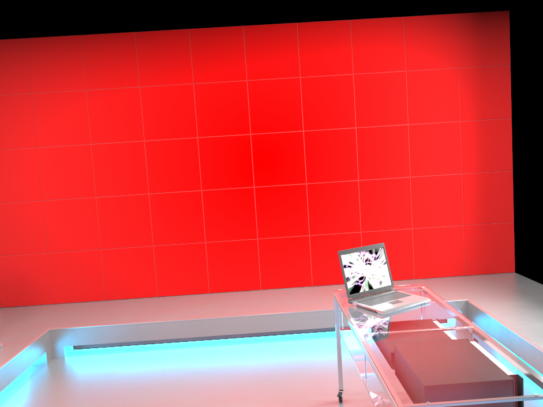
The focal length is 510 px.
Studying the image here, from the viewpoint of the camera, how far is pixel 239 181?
4865 mm

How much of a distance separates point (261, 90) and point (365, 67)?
1.00m

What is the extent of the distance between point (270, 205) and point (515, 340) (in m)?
2.39

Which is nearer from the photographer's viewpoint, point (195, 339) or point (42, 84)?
point (195, 339)

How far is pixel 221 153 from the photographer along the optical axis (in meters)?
4.84

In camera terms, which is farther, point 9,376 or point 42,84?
point 42,84

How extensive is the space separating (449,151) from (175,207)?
267cm

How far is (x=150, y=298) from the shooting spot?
16.0 feet

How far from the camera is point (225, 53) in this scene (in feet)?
15.6

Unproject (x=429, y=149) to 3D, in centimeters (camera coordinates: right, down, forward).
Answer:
(150, -51, 487)

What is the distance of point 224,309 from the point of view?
4361 mm

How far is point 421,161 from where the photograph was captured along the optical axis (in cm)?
488

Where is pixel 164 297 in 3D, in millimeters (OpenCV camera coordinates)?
(-1025, 901, 4919)

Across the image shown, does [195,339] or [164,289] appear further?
[164,289]

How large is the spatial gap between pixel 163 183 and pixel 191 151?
0.40 m

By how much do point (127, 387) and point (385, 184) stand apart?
2.88 metres

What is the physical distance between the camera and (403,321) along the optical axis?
2.42 metres

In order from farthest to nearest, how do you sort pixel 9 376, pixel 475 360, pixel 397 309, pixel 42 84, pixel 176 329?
1. pixel 42 84
2. pixel 176 329
3. pixel 9 376
4. pixel 397 309
5. pixel 475 360

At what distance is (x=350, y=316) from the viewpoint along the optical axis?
2.55 metres

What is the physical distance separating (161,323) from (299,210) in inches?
65.0

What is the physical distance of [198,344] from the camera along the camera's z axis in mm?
4276

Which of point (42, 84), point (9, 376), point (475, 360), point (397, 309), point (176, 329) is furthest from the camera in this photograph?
point (42, 84)

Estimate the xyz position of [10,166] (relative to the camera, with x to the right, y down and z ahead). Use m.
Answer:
(-2.44, -0.35, 4.81)
